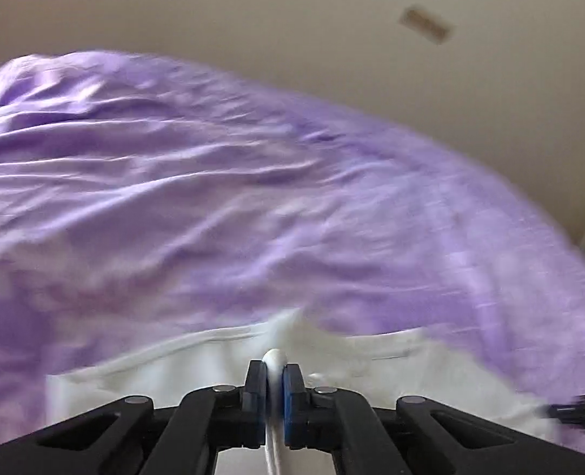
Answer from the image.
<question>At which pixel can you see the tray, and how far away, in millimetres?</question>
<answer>Not found</answer>
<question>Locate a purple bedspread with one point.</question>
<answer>169,196</answer>
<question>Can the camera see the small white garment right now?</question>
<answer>Yes</answer>
